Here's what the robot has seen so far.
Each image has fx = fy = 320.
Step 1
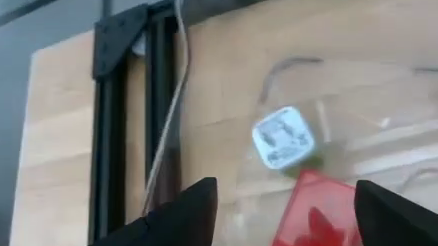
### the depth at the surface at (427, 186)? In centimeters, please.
Approximately 18 centimeters.

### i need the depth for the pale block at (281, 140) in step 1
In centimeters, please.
Roughly 19 centimeters.

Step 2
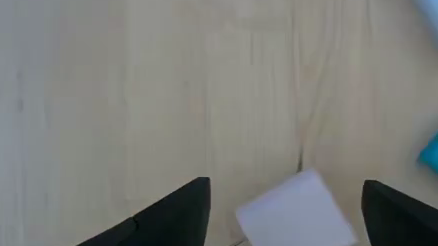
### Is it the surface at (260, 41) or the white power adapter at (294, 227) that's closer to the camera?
the white power adapter at (294, 227)

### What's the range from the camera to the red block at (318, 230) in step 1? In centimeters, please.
It's roughly 18 centimeters from the lens.

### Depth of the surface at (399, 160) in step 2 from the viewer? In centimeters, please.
It's 16 centimeters away.

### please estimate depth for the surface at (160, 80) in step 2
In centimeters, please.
I'd say 19 centimeters.

